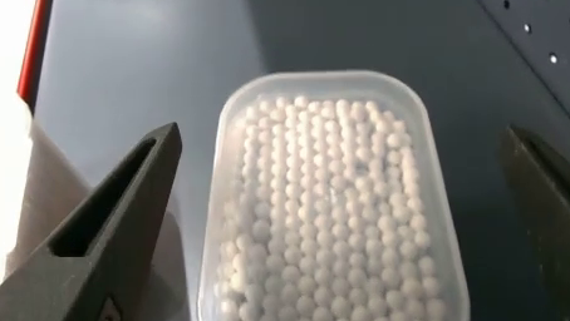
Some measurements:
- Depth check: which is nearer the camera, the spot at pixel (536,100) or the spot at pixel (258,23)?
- It's the spot at pixel (536,100).
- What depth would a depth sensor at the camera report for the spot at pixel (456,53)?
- Close to 24.7 centimeters.
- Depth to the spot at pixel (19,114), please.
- The depth is 13.4 centimeters.
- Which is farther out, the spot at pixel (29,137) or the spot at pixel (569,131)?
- The spot at pixel (569,131) is the farther one.
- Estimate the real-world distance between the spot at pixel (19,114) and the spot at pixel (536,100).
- Straight line: 24.2 centimeters.
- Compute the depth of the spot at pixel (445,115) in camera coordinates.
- That's 22.2 centimeters.
